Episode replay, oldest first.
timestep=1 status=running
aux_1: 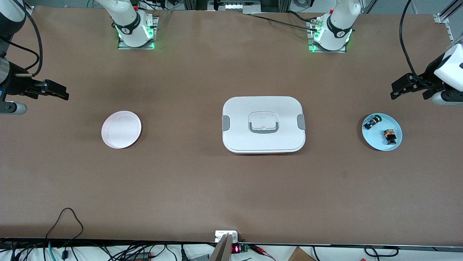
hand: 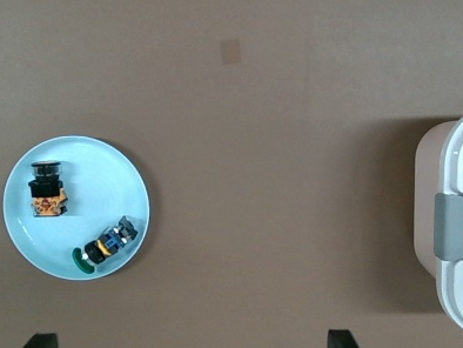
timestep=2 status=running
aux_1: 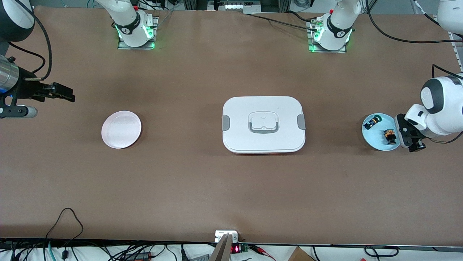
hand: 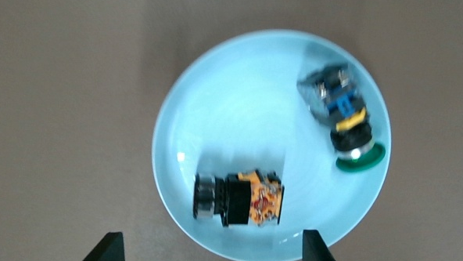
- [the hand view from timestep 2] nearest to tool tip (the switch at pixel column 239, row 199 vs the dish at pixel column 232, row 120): the switch
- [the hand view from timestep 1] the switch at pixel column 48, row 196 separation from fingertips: 44.7 cm
